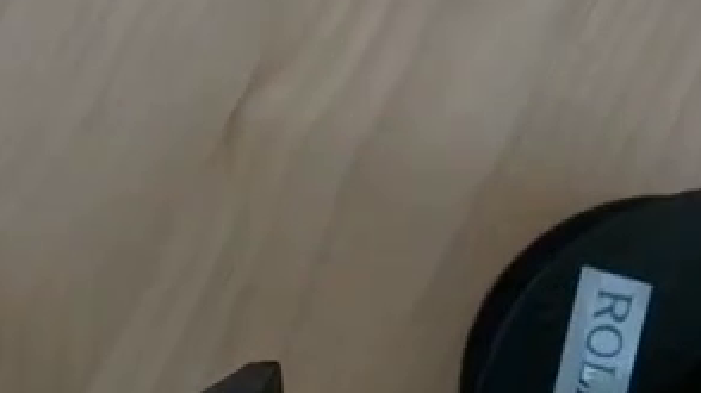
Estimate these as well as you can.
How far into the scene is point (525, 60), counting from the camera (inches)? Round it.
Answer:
Looks like 5 inches.
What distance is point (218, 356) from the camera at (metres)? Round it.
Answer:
Point (218, 356) sits about 0.13 metres away.
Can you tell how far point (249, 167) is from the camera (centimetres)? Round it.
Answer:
Depth: 13 centimetres.
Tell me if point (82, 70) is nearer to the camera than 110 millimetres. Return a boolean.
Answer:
false
